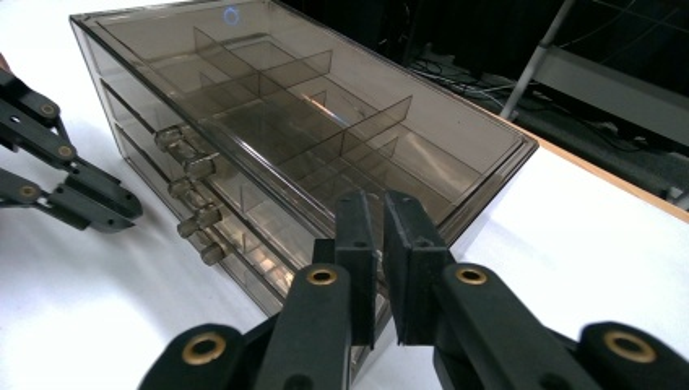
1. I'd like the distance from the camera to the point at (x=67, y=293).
Depth: 0.194m.
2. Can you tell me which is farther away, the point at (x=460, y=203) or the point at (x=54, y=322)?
The more distant is the point at (x=54, y=322).
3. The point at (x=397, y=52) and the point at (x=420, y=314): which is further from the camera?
It's the point at (x=397, y=52).
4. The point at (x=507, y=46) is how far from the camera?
Estimated at 1.824m.
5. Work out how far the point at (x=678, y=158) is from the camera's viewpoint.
Around 1.728m.
